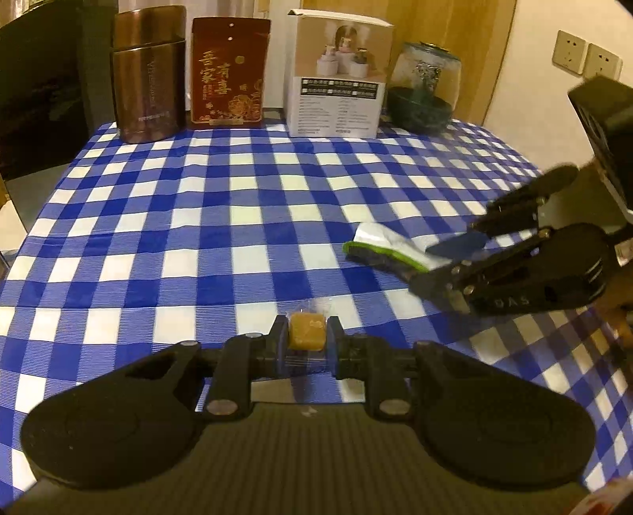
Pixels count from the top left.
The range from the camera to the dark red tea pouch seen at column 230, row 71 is 33.9 cm.
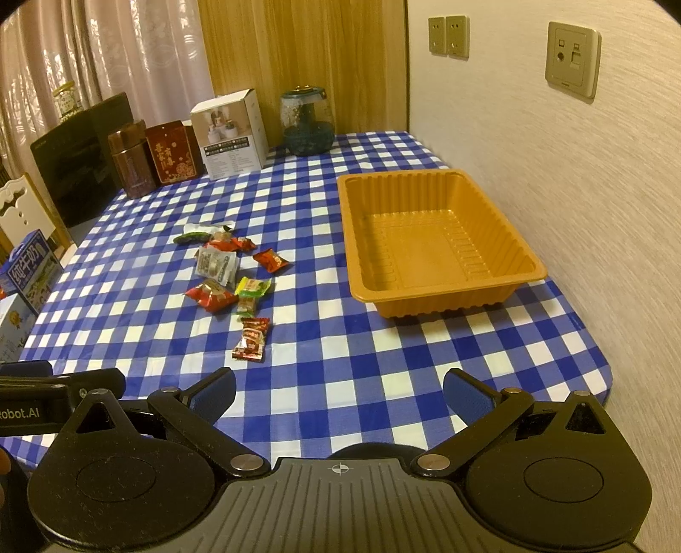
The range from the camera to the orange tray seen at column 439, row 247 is 43.4 cm.
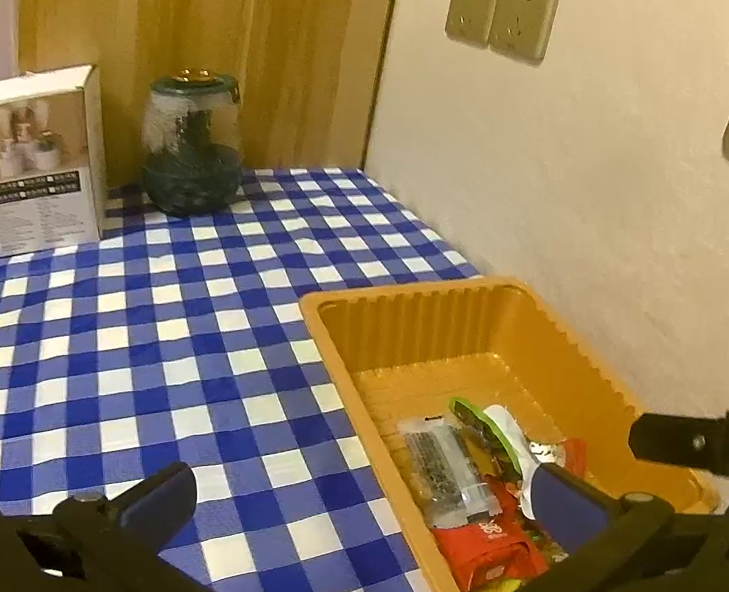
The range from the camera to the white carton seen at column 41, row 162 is 44.5 cm.
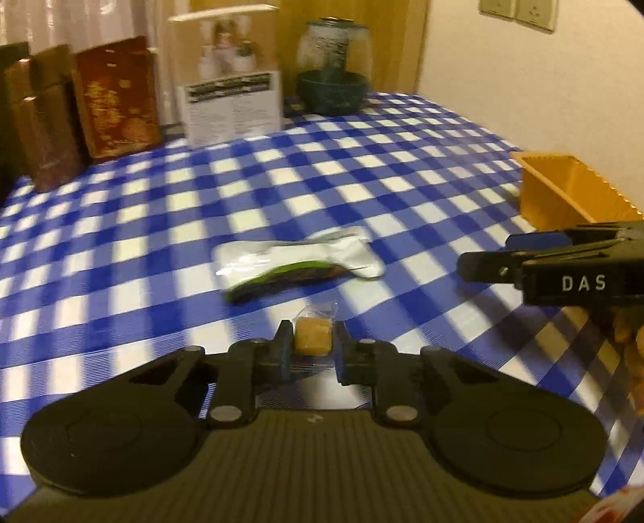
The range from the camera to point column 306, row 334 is 14.0 cm.
